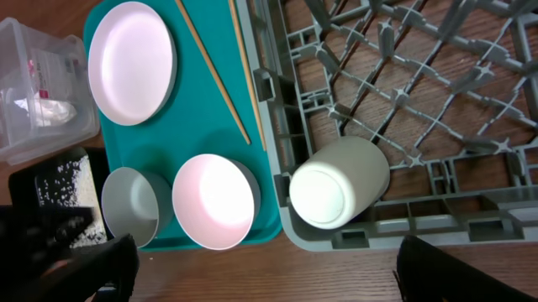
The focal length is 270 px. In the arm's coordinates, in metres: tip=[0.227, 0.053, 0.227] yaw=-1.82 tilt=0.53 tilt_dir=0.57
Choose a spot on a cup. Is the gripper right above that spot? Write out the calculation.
Cup: at (341, 181)
Going straight down, the gripper lands at: (330, 185)
Gap right in the picture: about 0.008 m
Gap up in the picture: about 0.003 m
Picture right, in the arm's axes = (cos(yaw), sin(yaw)) = (cos(-1.82), sin(-1.82)) = (-0.247, -0.969)
Picture up, in the arm's axes = (-sin(yaw), cos(yaw)) = (0.969, -0.247)
Move = gap right * picture right + gap up * picture up = 0.008 * (-0.247, -0.969) + 0.003 * (0.969, -0.247) = (0.001, -0.008) m
New position = tip + move = (0.227, 0.053) + (0.001, -0.008) = (0.228, 0.045) m
Distance to move = sqrt(0.001^2 + (-0.008)^2) = 0.008 m
Lined up (within 0.02 m)? 0.008 < 0.02, so yes
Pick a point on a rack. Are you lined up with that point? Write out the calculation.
Rack: at (420, 226)
Going straight down, the gripper lands at: (330, 185)
Gap right in the picture: about 0.067 m
Gap up in the picture: about -0.035 m
Picture right, in the arm's axes = (cos(yaw), sin(yaw)) = (cos(-1.82), sin(-1.82)) = (-0.247, -0.969)
Picture up, in the arm's axes = (-sin(yaw), cos(yaw)) = (0.969, -0.247)
Move = gap right * picture right + gap up * picture up = 0.067 * (-0.247, -0.969) + (-0.035) * (0.969, -0.247) = (-0.050, -0.056) m
New position = tip + move = (0.227, 0.053) + (-0.050, -0.056) = (0.177, -0.003) m
Distance to move = sqrt((-0.050)^2 + (-0.056)^2) = 0.075 m
Lined up (within 0.02 m)? 0.075 >= 0.02, so no
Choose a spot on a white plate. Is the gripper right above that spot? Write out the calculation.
White plate: at (131, 62)
Going straight down, the gripper lands at: (330, 185)
Gap right in the picture: about -0.338 m
Gap up in the picture: about 0.148 m
Picture right, in the arm's axes = (cos(yaw), sin(yaw)) = (cos(-1.82), sin(-1.82)) = (-0.247, -0.969)
Picture up, in the arm's axes = (-sin(yaw), cos(yaw)) = (0.969, -0.247)
Move = gap right * picture right + gap up * picture up = -0.338 * (-0.247, -0.969) + 0.148 * (0.969, -0.247) = (0.227, 0.291) m
New position = tip + move = (0.227, 0.053) + (0.227, 0.291) = (0.454, 0.344) m
Distance to move = sqrt(0.227^2 + 0.291^2) = 0.369 m
Lined up (within 0.02 m)? 0.369 >= 0.02, so no
